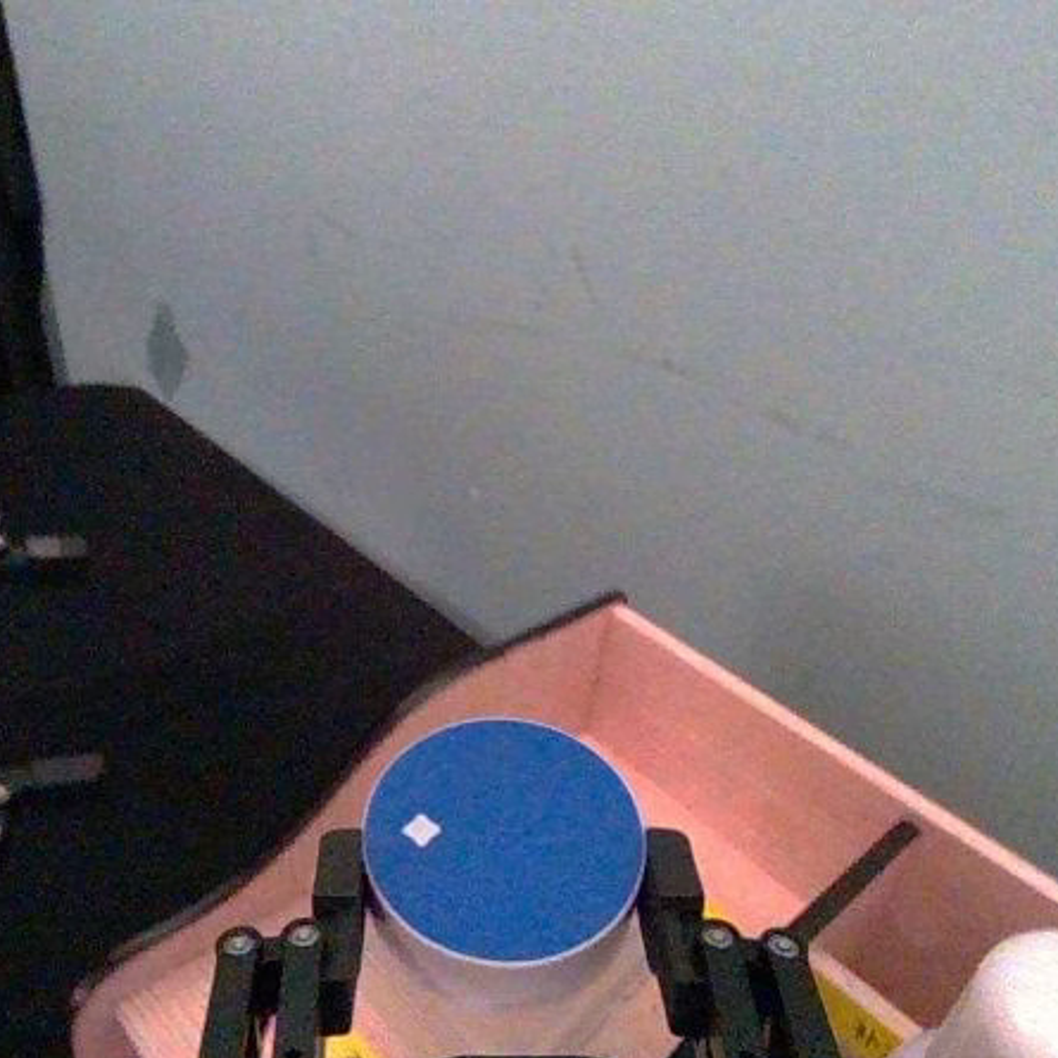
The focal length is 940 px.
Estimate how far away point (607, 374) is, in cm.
39.1
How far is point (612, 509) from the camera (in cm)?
41.3
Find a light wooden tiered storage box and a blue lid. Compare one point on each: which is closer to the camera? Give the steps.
Light wooden tiered storage box: at (776, 802), depth ≈ 27.1 cm
Blue lid: at (505, 842), depth ≈ 15.2 cm
Compare the depths: 15.2 < 27.1
Closer: blue lid
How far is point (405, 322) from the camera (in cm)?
47.9
